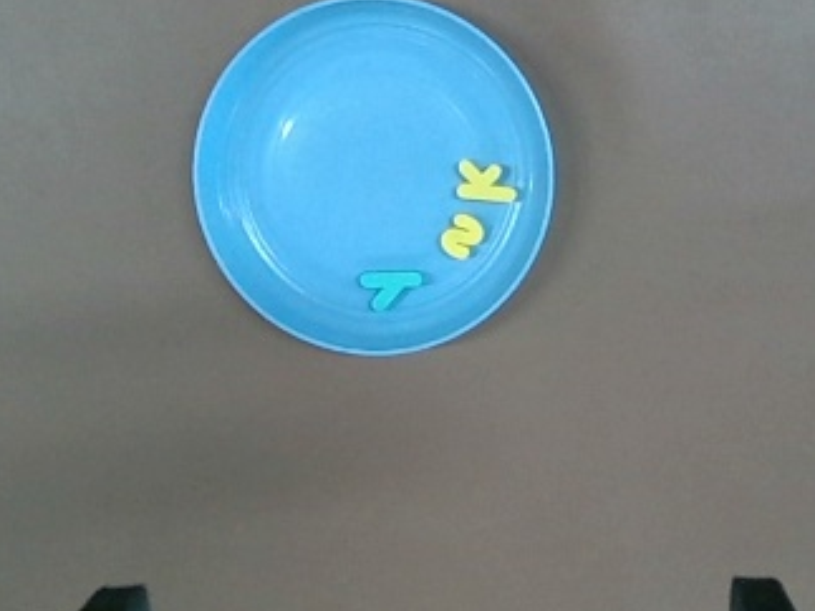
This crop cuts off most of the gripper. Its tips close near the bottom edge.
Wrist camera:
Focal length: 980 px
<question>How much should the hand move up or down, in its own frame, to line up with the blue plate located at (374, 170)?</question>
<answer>Up by 0.062 m</answer>
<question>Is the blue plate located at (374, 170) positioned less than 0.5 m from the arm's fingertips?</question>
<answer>Yes</answer>
